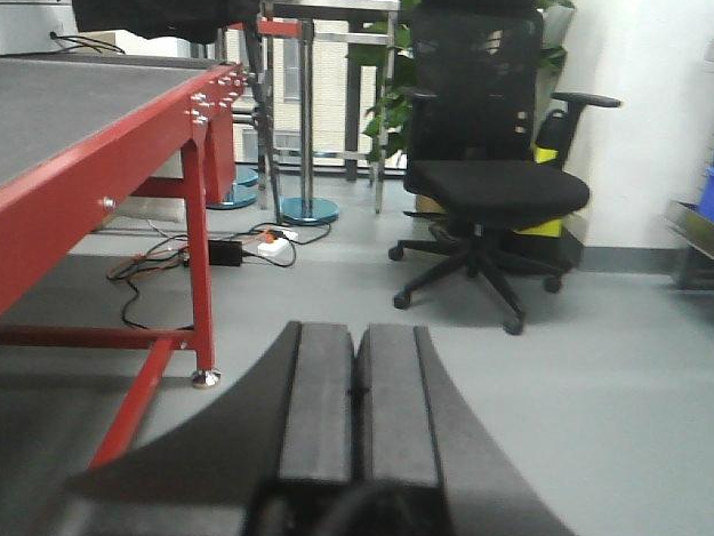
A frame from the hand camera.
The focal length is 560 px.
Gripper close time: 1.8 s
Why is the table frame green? It's actually red.
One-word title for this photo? Workspace
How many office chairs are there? One office chair
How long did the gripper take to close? 1.8 seconds
How far is the red-framed table at (73, 106) located from pixel (318, 334), in millimetres? The direct distance between the red-framed table at (73, 106) and pixel (318, 334) works out to 962 mm.
